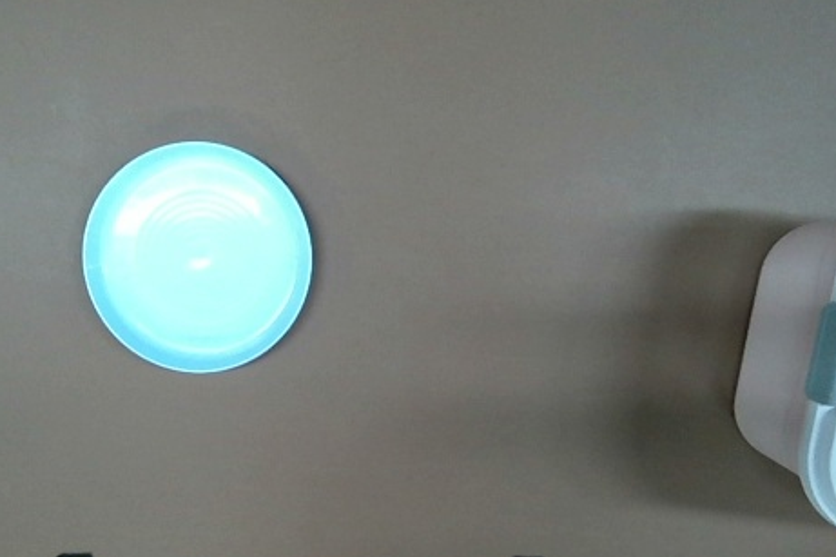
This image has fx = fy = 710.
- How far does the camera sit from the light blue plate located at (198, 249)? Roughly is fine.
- I'd estimate 58 cm.
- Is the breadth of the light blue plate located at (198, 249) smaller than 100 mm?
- No.
